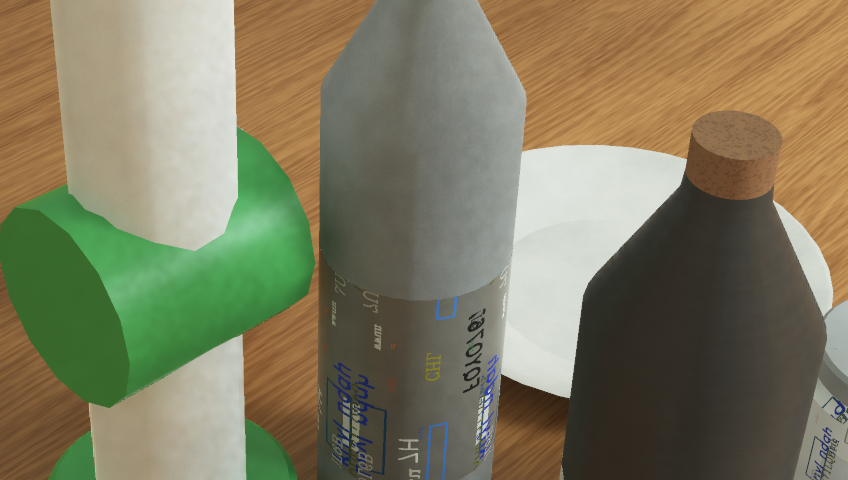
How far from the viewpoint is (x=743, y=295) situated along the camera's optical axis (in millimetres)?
575

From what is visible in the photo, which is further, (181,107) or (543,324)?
(543,324)

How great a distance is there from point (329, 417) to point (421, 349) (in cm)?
7.7

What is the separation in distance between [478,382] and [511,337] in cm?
17.0

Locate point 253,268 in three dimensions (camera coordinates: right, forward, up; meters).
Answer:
(-0.071, 0.710, -0.012)

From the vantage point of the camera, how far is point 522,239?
1031mm

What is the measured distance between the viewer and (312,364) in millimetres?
937

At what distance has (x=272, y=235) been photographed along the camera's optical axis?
714 mm

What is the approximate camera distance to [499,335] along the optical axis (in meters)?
0.784

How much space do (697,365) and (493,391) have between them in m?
0.235

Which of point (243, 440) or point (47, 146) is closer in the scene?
point (243, 440)

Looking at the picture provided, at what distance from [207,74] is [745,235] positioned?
8.44 inches

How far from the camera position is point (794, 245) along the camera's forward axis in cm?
101.0

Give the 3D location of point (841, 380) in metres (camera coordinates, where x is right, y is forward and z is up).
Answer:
(0.183, 0.750, -0.062)

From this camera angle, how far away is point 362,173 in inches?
27.88

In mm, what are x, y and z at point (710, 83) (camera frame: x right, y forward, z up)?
(200, 1194, 109)

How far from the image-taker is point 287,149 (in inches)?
43.50

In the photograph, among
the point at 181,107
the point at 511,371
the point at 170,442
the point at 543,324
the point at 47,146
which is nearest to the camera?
the point at 181,107

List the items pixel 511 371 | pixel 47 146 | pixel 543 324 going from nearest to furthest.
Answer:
1. pixel 511 371
2. pixel 543 324
3. pixel 47 146

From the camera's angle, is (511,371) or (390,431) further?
(511,371)

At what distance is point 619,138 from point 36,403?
434 millimetres

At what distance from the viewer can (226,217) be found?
699 mm

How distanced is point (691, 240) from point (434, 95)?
0.154m
